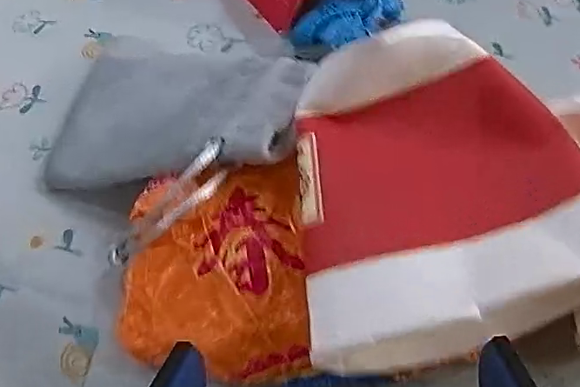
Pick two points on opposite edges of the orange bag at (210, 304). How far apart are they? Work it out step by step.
Real size ≈ 5.7 cm
Endpoints: (200, 172), (217, 378)
Apparent size = √((217 - 200)² + (378 - 172)²) = 207 px
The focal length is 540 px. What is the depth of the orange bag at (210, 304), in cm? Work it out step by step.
Distance from the camera = focal length · real size / apparent size = 540 · 5.7 / 207 = 14.9 cm
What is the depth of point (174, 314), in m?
0.137
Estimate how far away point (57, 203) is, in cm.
17.2
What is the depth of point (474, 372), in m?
0.153
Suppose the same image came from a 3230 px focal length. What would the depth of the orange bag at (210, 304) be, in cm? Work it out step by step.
Distance from the camera = focal length · real size / apparent size = 3230 · 5.7 / 207 = 88.9 cm
